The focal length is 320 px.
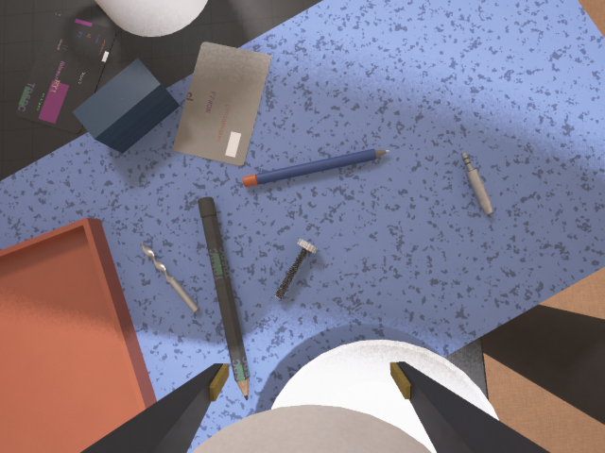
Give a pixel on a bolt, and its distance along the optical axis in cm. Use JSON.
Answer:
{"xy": [295, 267], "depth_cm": 21.3}

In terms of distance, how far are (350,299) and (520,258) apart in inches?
4.64

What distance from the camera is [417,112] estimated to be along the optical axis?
0.746 feet

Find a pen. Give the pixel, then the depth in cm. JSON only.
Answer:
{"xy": [313, 167], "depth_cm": 22.0}

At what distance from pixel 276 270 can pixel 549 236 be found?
7.35 inches

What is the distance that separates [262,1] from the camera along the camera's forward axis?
24.2cm

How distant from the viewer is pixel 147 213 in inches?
9.05

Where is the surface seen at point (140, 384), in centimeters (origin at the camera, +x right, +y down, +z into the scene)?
(-10.6, 10.3, 20.8)

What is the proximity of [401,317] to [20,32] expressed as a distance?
1.178ft

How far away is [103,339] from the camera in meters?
0.221

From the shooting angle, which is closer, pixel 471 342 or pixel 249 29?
pixel 471 342

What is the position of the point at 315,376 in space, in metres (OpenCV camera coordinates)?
(0.008, 0.092, 0.197)

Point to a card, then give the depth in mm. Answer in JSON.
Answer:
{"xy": [222, 103], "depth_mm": 234}

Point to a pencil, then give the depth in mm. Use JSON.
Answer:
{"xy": [225, 293], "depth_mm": 212}

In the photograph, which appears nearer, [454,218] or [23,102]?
[454,218]

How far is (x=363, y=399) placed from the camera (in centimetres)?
20.9

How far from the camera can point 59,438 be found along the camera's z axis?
216mm

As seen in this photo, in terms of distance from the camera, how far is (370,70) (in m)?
0.232

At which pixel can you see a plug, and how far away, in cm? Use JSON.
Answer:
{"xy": [477, 186], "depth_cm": 21.4}

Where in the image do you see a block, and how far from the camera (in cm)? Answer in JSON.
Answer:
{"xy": [126, 108], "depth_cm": 20.6}

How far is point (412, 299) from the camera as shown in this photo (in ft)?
0.710

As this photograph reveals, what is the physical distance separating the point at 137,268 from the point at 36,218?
0.085 meters
